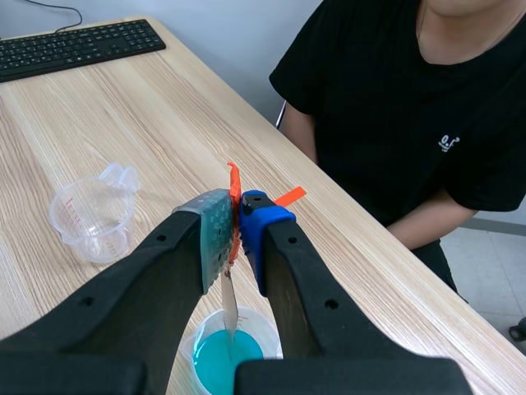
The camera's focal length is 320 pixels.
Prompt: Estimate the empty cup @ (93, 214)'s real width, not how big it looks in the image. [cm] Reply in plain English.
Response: That'd be about 9.5 centimeters.

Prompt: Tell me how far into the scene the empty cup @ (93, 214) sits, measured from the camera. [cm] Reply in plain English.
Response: Looks like 44.9 centimeters.

